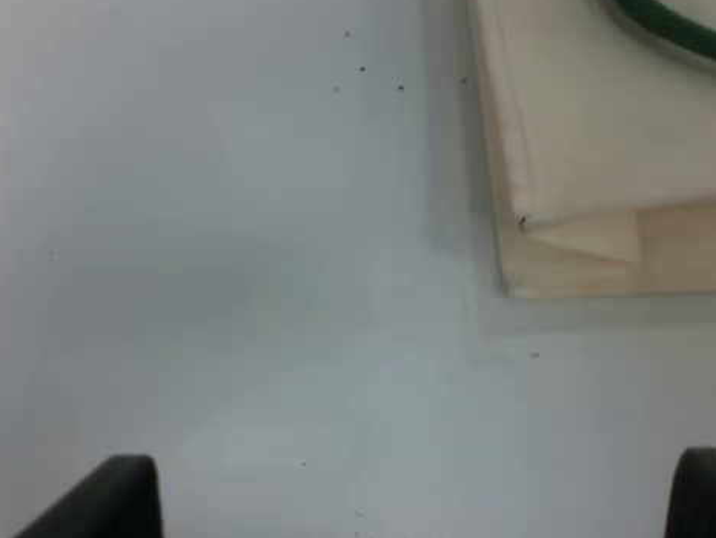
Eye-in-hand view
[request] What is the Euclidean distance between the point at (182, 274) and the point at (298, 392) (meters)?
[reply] 0.083
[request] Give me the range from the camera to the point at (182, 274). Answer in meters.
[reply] 0.433
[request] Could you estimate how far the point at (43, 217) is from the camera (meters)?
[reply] 0.455
